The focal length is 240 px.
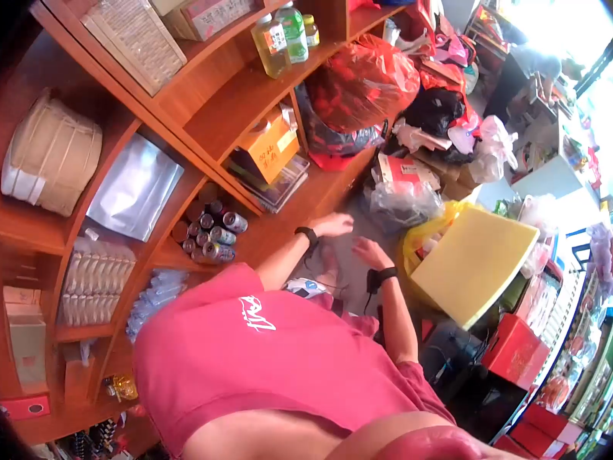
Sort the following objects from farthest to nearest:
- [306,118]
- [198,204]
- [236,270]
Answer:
1. [198,204]
2. [306,118]
3. [236,270]

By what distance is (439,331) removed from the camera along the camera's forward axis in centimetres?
65.2

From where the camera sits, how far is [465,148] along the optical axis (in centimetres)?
108.4

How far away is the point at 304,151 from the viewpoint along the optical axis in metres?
0.917

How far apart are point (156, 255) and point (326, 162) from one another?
79.2 cm

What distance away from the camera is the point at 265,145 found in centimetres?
69.6

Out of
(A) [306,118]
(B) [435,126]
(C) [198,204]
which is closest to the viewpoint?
(A) [306,118]

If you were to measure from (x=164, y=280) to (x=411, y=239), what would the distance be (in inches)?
46.22

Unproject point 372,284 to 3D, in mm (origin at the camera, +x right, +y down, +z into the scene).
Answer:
(189, 157, 643)

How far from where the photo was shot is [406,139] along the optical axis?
116.1 centimetres

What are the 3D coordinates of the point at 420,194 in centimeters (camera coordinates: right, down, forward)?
(57.6, -18.0, 108.3)

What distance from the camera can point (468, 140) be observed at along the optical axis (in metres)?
1.085

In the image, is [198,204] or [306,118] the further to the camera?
[198,204]

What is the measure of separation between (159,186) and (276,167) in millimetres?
441

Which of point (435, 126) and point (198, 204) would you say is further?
point (435, 126)

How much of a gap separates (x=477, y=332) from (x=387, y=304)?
772mm

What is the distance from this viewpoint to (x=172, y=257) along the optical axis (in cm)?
80.1

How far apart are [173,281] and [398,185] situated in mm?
1111

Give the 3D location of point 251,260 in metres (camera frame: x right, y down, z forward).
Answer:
(-0.231, 0.127, 0.955)

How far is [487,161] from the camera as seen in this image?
41.54 inches

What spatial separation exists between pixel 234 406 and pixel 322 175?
893mm

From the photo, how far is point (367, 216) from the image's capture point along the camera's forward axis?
1.620m
